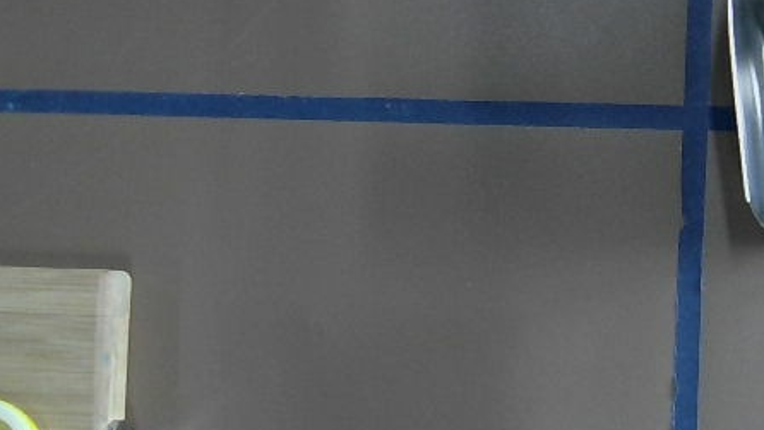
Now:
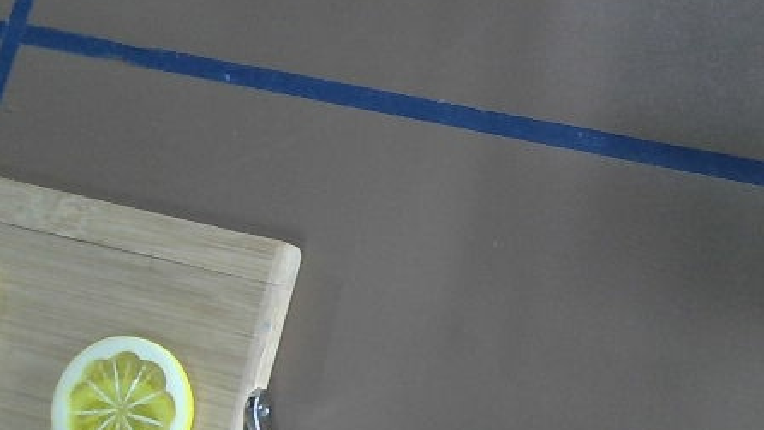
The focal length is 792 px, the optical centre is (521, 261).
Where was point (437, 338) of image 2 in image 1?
[285, 335]
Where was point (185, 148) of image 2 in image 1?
out of view
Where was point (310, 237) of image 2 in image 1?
[135, 258]
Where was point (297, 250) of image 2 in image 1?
[123, 275]
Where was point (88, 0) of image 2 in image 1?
out of view
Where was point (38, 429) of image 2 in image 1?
out of view
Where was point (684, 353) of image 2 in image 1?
[525, 304]
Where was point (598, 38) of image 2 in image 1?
[387, 3]
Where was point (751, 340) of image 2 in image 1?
[585, 279]
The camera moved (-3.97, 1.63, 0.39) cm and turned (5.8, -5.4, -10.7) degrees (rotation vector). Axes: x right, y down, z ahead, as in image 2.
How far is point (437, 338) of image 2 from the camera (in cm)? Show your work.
In image 1: (285, 335)
Lens distortion: small
Corrected for the turn = (285, 335) rotated by (-5.8, 5.4, 10.7) degrees = (345, 376)
Parallax in x = 345 - 437 = -92 px
Pixels from centre = 345 - 521 = -176 px
Depth = (focal length × move right - pixels from centre × move ahead) / parallax = (792 × (-3.97) - (-176) × 0.39) / (-92) = (-3144.24 - (-68.64)) / (-92) = -3075.6 / (-92) = 33.4 cm
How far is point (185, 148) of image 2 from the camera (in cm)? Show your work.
In image 1: out of view, so can't triangulate
Depth by eye ≈ 35.8 cm
